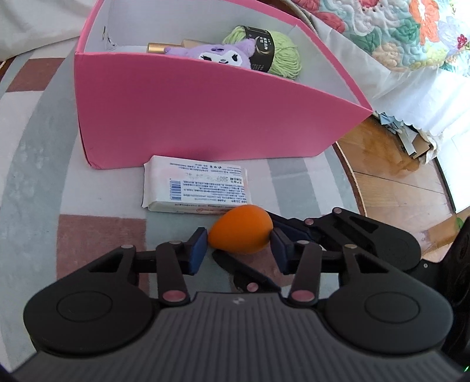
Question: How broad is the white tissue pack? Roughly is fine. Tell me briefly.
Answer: Close to 4 centimetres.

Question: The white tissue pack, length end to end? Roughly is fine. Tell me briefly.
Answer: Looks like 9 centimetres.

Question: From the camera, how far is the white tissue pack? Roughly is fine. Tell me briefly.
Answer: Depth: 16 centimetres.

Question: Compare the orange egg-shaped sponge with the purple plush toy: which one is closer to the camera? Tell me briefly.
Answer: The orange egg-shaped sponge, by the look of it.

